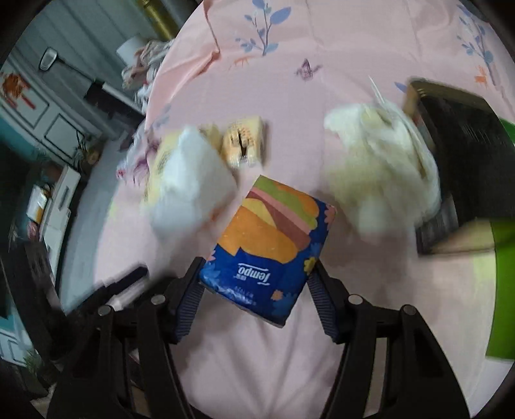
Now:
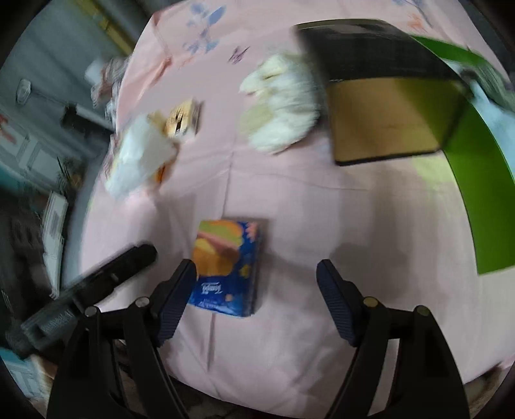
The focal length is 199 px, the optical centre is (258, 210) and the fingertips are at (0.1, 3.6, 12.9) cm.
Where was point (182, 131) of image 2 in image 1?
[249, 163]
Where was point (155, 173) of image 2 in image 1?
[210, 214]
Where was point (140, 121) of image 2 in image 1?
[192, 134]
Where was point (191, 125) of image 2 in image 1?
[259, 155]
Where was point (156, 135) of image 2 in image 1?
[215, 163]
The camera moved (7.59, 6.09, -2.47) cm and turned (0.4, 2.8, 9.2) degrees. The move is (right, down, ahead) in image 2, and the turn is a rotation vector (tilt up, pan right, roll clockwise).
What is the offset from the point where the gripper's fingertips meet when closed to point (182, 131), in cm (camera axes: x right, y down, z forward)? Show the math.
Same point in image 1: (249, 163)
Lens distortion: too large to triangulate
Estimated depth ≈ 25.4 cm
Right of the camera ≈ -10.9 cm
Down from the camera ≈ -11.3 cm
Offset = (right, down, depth) - fingertips = (-10.9, -11.3, 25.4) - (0.1, 3.6, 12.9) = (-11.0, -14.9, 12.5) cm
Between the fingers? no
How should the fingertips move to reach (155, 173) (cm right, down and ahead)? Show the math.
Same point in image 1: (210, 214)
Lens distortion: too large to triangulate
Estimated depth ≈ 25.0 cm
Right of the camera ≈ -14.5 cm
Down from the camera ≈ -5.3 cm
Offset = (right, down, depth) - fingertips = (-14.5, -5.3, 25.0) - (0.1, 3.6, 12.9) = (-14.6, -8.9, 12.1) cm
Between the fingers? no
